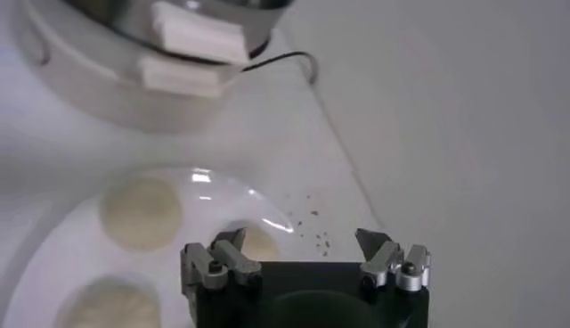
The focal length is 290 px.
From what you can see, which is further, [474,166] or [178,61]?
[474,166]

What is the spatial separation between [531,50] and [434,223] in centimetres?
28.7

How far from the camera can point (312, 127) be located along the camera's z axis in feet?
1.75

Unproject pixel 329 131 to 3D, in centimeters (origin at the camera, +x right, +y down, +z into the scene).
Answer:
(7.9, -6.4, 55.5)

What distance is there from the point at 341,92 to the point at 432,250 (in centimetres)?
35.4

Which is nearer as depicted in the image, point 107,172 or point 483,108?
point 107,172

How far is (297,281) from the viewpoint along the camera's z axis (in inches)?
5.92

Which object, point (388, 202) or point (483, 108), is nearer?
point (483, 108)

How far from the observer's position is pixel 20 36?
335 millimetres

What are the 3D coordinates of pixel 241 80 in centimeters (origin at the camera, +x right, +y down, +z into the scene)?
(-7.8, -14.1, 48.7)

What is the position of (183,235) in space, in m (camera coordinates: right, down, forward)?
(-0.122, 0.082, 0.338)

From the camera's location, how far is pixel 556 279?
36.8 cm

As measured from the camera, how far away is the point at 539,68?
0.38 metres

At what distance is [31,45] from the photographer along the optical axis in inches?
13.27

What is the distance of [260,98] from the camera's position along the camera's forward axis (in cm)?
49.4

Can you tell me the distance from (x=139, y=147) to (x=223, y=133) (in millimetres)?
115

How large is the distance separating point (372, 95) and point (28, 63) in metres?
0.55

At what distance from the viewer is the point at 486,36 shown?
43.0 cm

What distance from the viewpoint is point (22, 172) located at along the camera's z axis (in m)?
0.28

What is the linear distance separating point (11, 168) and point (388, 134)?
555mm

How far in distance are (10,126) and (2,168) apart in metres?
0.05

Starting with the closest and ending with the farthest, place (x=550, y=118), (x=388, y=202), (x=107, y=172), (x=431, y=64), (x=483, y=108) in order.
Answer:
(x=107, y=172), (x=550, y=118), (x=483, y=108), (x=431, y=64), (x=388, y=202)

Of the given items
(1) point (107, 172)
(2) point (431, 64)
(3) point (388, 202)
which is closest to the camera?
(1) point (107, 172)
